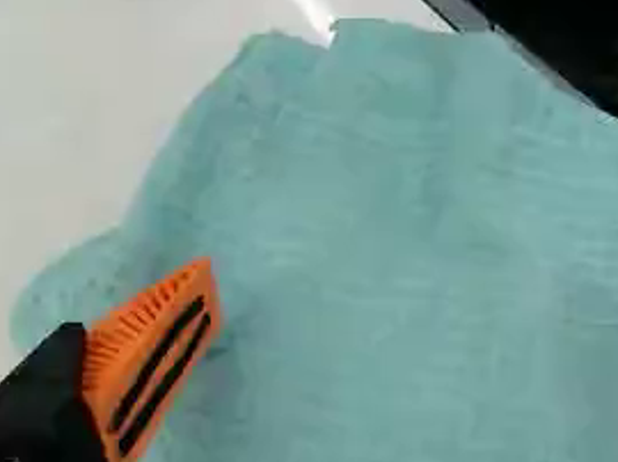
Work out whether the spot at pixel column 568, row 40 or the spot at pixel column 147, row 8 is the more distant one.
spot at pixel column 147, row 8

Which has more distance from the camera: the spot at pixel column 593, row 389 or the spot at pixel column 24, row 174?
spot at pixel column 24, row 174

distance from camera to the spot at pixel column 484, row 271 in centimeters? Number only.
19.1

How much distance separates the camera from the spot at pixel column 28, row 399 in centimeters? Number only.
12.9

